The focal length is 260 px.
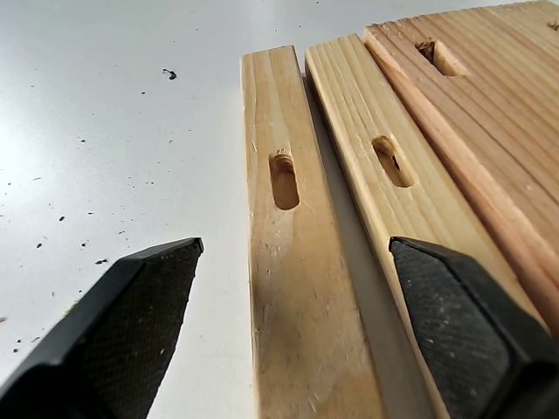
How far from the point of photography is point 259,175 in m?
0.12

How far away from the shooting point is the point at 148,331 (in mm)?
66

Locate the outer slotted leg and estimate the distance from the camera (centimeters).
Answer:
(293,262), 9.6 centimeters

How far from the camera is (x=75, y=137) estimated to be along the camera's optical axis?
16.5 cm

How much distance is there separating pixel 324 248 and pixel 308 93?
0.12m

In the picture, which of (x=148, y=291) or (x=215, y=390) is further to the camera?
(x=215, y=390)

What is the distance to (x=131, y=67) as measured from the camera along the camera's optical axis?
20.2cm

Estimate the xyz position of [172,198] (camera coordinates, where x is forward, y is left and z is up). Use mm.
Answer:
(137, 60, 15)

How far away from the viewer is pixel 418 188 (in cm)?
11.0

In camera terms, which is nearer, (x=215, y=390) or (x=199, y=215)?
(x=215, y=390)

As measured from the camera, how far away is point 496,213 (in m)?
0.10

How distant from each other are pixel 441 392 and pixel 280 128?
12.0cm

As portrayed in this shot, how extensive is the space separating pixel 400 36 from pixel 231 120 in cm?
11.6

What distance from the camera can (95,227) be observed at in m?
0.13

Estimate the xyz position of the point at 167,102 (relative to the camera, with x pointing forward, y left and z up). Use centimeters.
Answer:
(17.8, 8.1, 8.3)

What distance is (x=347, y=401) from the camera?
0.07 metres

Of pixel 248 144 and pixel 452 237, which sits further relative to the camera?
pixel 248 144

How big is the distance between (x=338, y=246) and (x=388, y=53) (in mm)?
128
